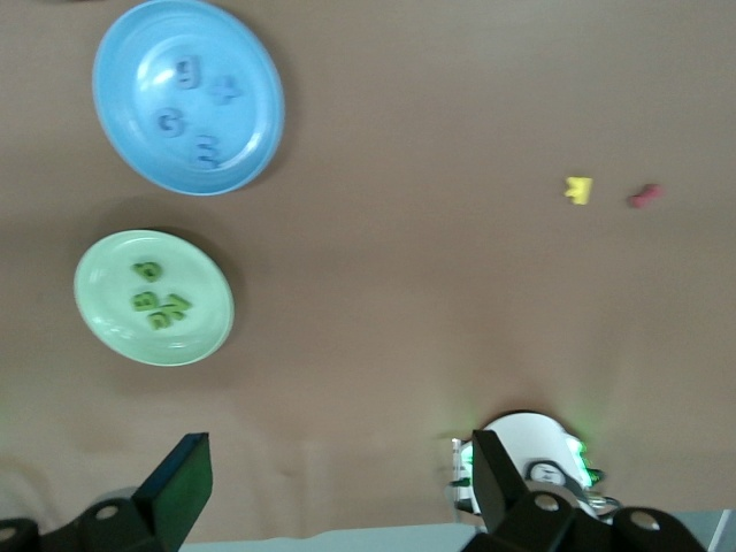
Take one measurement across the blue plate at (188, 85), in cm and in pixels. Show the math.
Physical size: about 19.9 cm
Edge pixels: (94, 97), (282, 97)
Apparent size = 282 - 94 = 188 px
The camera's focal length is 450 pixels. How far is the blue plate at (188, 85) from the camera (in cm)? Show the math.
Distance = focal length * physical size / apparent size = 450 * 19.9 / 188 = 47.6 cm
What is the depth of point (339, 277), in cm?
59.1
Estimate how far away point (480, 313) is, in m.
0.614
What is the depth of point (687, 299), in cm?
60.7
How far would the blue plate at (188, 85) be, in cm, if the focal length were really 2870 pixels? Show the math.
Distance = focal length * physical size / apparent size = 2870 * 19.9 / 188 = 303.8 cm
